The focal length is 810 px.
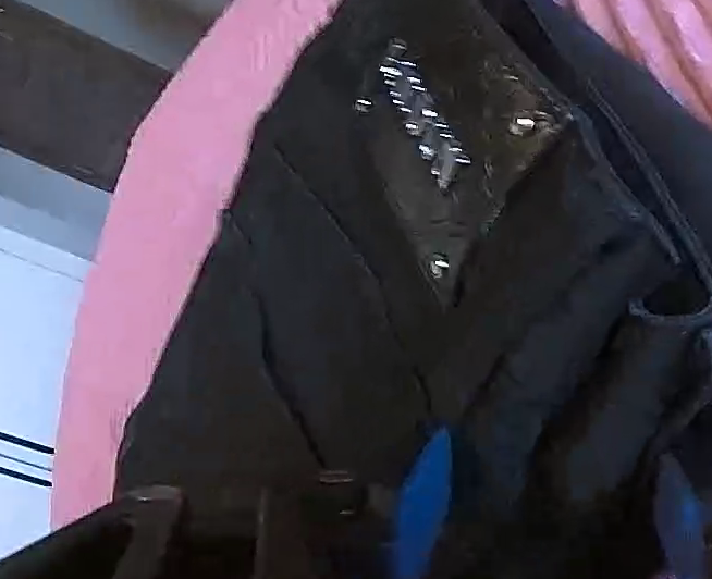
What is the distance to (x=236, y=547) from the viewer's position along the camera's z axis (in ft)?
0.298

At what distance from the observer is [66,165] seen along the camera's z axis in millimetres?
3334

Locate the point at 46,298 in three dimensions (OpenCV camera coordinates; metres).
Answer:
(-0.655, 0.024, 1.624)

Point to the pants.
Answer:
(471,254)

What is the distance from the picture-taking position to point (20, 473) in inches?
58.20

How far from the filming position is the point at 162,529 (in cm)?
8.6

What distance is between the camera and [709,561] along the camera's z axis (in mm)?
85

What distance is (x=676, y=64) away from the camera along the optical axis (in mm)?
208

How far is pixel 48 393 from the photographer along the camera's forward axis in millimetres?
1558

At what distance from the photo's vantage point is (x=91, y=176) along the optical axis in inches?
132.95
